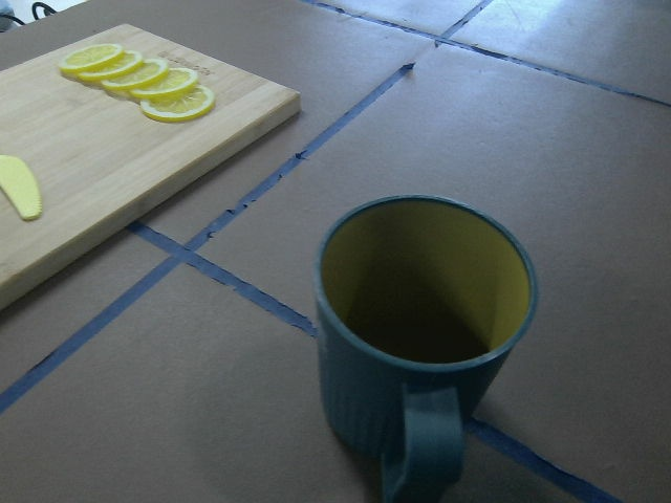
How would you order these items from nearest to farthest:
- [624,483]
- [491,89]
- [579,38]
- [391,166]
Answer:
[624,483], [391,166], [491,89], [579,38]

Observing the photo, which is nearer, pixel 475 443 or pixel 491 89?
pixel 475 443

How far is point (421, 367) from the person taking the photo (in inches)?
6.25

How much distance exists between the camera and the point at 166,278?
29.8 centimetres

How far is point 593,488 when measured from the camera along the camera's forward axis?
0.218 metres

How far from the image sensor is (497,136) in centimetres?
41.0

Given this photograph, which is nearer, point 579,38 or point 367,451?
point 367,451

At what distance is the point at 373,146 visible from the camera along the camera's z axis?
397 millimetres

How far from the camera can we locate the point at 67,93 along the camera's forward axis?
0.414 metres

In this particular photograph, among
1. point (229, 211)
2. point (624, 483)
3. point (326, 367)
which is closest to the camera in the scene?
point (326, 367)

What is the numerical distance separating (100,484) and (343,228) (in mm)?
157

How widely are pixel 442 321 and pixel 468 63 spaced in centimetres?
34.9

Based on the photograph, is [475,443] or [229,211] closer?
[475,443]

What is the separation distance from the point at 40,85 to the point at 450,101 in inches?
14.28

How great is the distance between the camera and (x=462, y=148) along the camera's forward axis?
1.307 feet

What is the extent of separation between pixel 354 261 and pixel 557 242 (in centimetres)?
17.5

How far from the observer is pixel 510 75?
48.4 centimetres

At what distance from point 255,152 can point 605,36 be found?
0.443 metres

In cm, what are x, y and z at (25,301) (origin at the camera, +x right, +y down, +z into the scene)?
(-18.1, 2.7, 28.3)

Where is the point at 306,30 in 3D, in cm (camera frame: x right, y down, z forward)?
(-3.3, -25.0, 54.5)

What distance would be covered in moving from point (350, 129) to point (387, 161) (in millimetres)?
53

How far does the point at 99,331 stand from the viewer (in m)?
0.271

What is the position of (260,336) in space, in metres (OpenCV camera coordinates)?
(-0.042, 0.046, 0.271)
